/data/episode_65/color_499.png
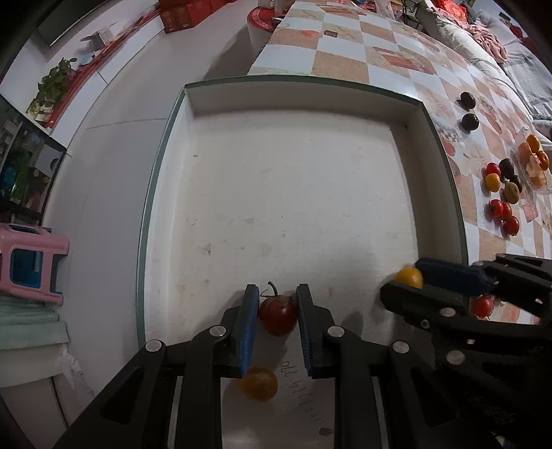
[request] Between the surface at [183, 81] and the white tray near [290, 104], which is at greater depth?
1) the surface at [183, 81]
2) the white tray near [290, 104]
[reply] 1) the surface at [183, 81]
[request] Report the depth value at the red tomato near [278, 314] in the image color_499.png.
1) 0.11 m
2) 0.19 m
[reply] 1) 0.11 m
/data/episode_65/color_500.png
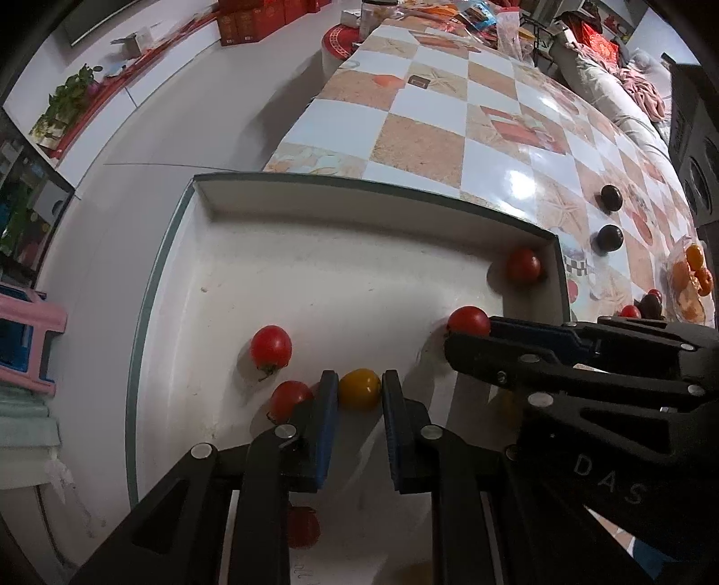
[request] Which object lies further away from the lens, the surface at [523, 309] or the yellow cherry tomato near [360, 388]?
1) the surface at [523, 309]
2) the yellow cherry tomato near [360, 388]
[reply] 1) the surface at [523, 309]
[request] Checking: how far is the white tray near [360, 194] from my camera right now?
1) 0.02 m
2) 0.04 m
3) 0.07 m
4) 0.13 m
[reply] 4) 0.13 m
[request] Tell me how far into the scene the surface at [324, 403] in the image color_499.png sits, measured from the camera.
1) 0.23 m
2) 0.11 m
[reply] 2) 0.11 m
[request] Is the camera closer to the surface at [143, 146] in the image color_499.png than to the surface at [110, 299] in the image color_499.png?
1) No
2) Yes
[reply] 1) No
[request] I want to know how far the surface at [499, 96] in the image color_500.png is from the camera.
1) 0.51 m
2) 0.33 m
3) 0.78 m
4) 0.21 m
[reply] 4) 0.21 m
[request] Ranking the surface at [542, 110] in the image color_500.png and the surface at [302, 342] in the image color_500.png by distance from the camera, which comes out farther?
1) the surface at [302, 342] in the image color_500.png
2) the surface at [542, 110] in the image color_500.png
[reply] 2) the surface at [542, 110] in the image color_500.png
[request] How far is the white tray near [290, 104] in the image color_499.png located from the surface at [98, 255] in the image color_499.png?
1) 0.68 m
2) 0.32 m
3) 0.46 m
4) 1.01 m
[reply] 4) 1.01 m
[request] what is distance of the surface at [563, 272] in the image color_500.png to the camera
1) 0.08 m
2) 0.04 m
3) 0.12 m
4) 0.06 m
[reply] 3) 0.12 m
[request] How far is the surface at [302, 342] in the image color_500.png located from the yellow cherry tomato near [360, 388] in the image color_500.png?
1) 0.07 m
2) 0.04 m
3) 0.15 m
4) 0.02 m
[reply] 2) 0.04 m
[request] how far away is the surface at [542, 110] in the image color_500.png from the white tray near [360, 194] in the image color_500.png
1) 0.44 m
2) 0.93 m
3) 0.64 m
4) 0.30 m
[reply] 4) 0.30 m
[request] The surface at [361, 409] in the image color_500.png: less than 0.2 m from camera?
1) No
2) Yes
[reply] 2) Yes
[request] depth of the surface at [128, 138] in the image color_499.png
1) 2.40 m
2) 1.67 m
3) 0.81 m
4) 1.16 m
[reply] 3) 0.81 m
